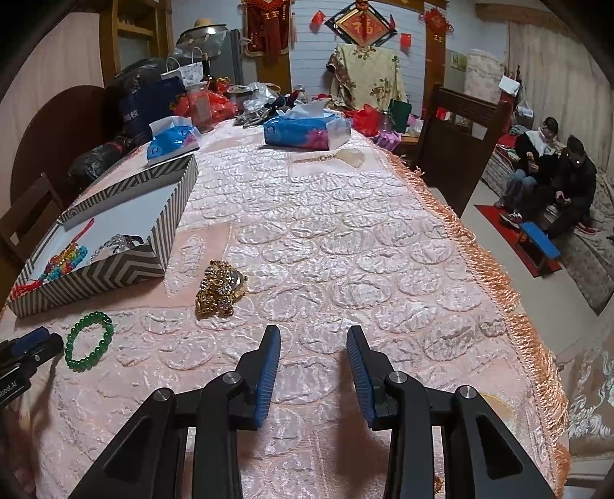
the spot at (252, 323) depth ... 14 cm
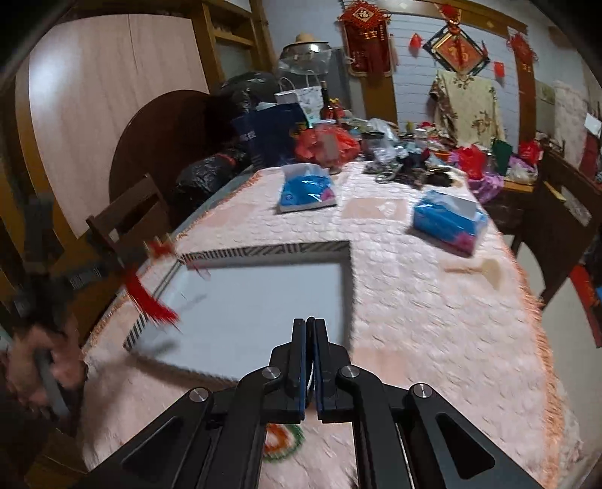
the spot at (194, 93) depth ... 108 cm
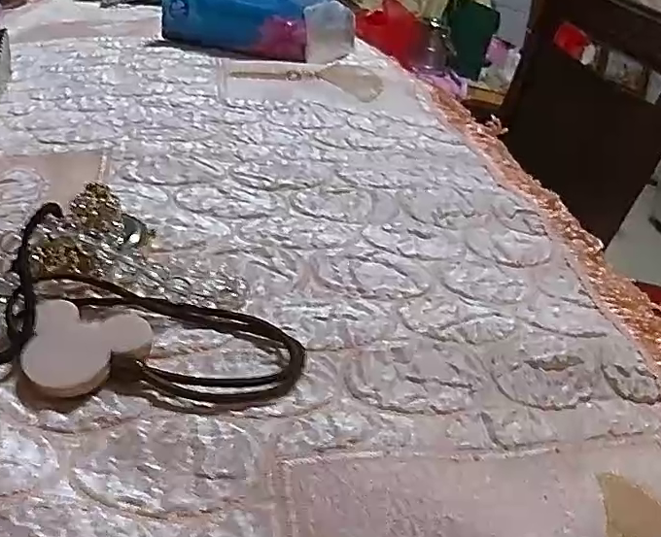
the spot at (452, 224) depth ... 26 cm
